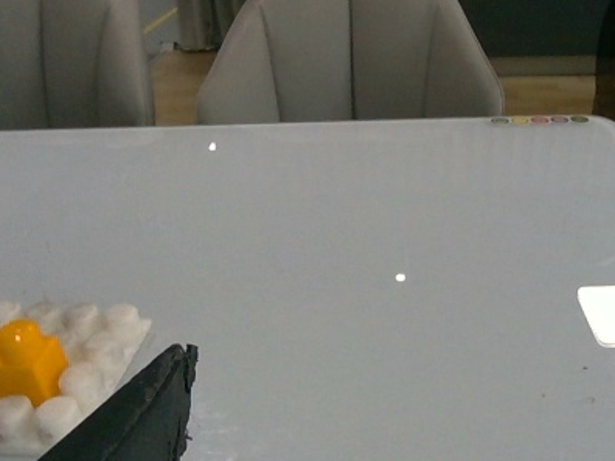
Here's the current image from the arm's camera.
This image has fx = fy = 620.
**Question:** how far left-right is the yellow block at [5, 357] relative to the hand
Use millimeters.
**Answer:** Something like 241 millimeters left.

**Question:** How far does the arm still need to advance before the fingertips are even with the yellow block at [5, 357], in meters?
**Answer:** About 0.214 meters along the axis.

